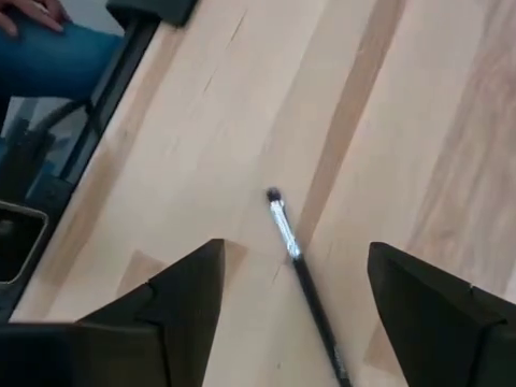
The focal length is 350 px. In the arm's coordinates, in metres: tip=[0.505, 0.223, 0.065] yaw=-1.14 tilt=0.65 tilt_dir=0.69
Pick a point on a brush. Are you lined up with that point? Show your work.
Brush: pixel (300, 270)
Going straight down, the gripper lands at: (313, 268)
Gap right in the image ≈ -0.006 m
Gap up in the image ≈ -0.002 m
Image right, in the arm's axes = (cos(yaw), sin(yaw)) = (cos(-1.14), sin(-1.14)) = (0.418, -0.909)
Image up, in the arm's axes = (-sin(yaw), cos(yaw)) = (0.909, 0.418)
Move = gap right · image right + gap up · image up = -0.006 · (0.418, -0.909) + (-0.002) · (0.909, 0.418) = (-0.004, 0.005) m
Target = tip + move = (0.505, 0.223) + (-0.004, 0.005) = (0.501, 0.228) m
Length of the move = √((-0.004)² + 0.005²) = 0.006 m
Lined up (within 0.02 m)? 0.006 < 0.02, so yes
